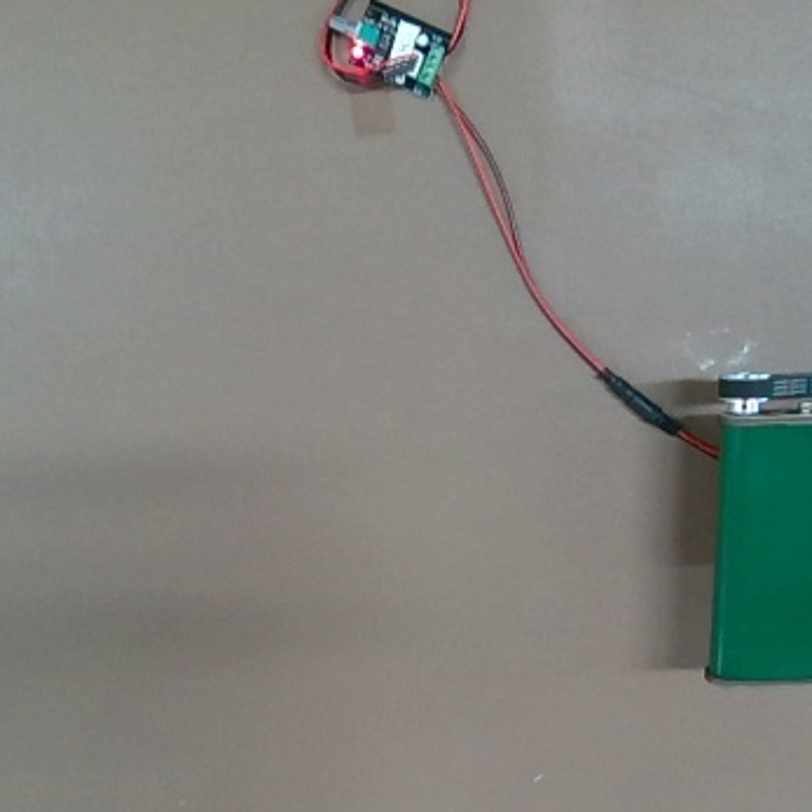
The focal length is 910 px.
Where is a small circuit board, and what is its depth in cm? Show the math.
Position in the image: (401, 43)
Edge pixels: (356, 30), (437, 66)
Span in pixels = √((437 - 356)² + (66 - 30)²) = 89 px
Physical span ≈ 4.8 cm
Depth = focal length × physical span / span in pixels = 910 × 4.8 / 89 = 49.1 cm
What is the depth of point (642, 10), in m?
0.496
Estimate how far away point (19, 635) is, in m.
0.606
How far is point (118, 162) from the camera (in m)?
0.524
